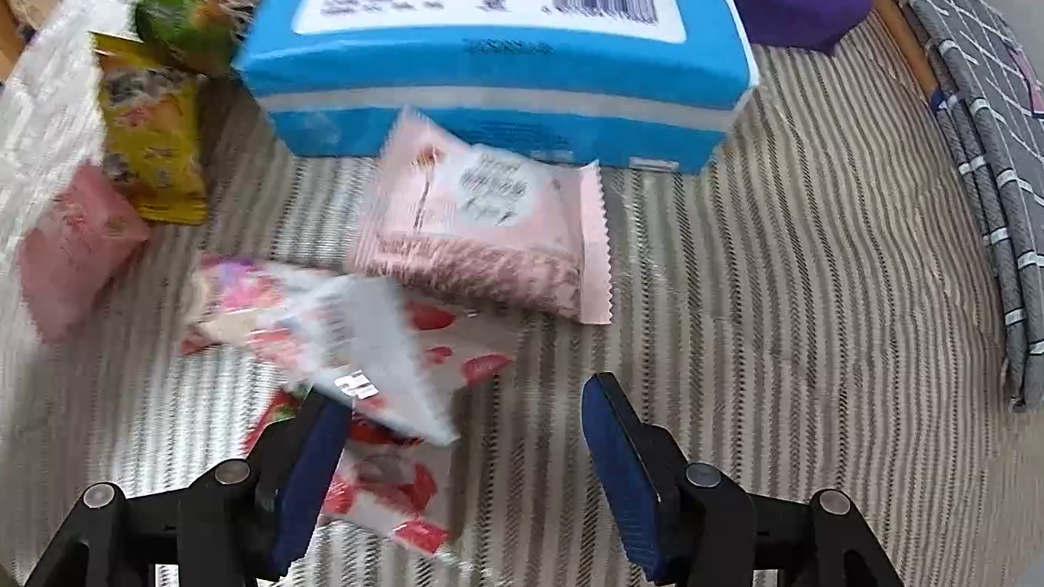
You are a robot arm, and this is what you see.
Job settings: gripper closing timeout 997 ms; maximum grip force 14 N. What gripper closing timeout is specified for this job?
The gripper closing timeout is 997 ms.

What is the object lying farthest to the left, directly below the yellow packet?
A pink wrapped packet

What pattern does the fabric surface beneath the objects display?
Narrow stripes

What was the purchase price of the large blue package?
The photo cannot show that.

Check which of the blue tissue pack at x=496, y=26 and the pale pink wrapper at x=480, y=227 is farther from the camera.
The pale pink wrapper is further away.

